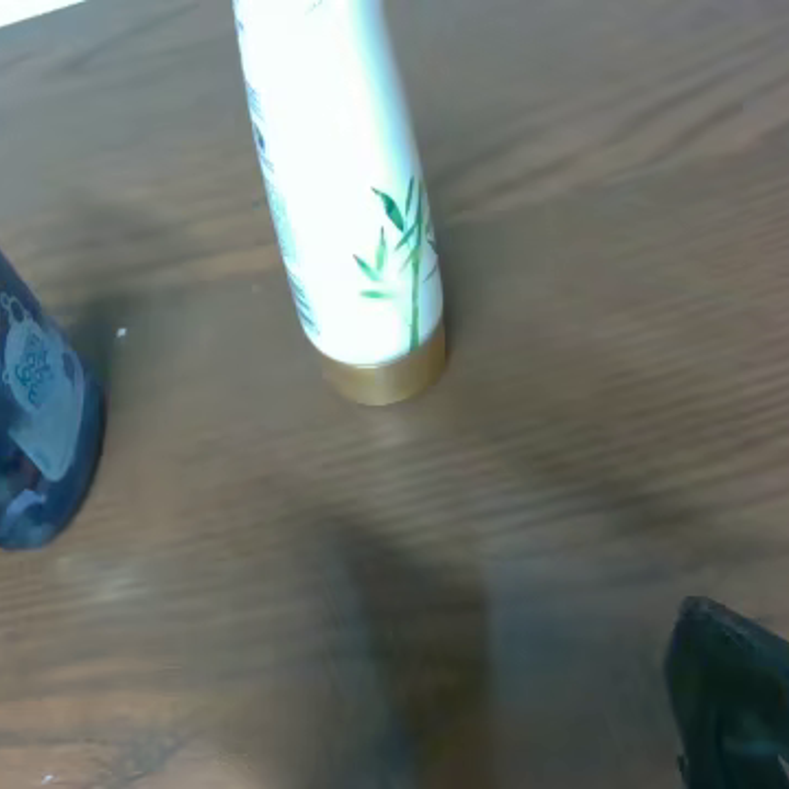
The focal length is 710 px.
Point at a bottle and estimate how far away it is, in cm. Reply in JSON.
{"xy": [334, 141], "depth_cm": 17.2}
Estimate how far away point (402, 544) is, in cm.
22.0
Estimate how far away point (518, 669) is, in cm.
19.2
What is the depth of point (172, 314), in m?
0.305
